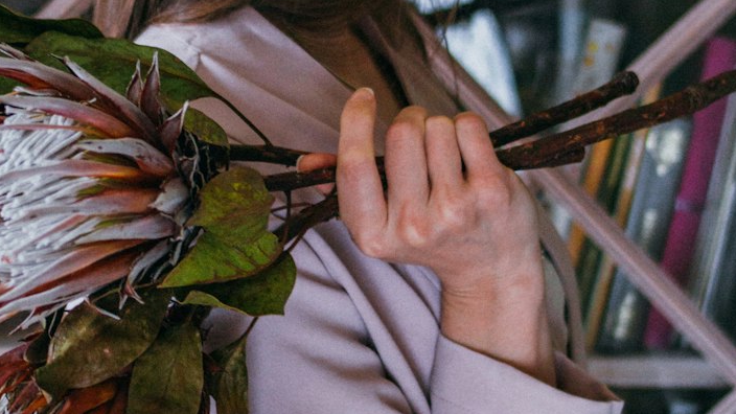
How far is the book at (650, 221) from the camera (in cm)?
100.4
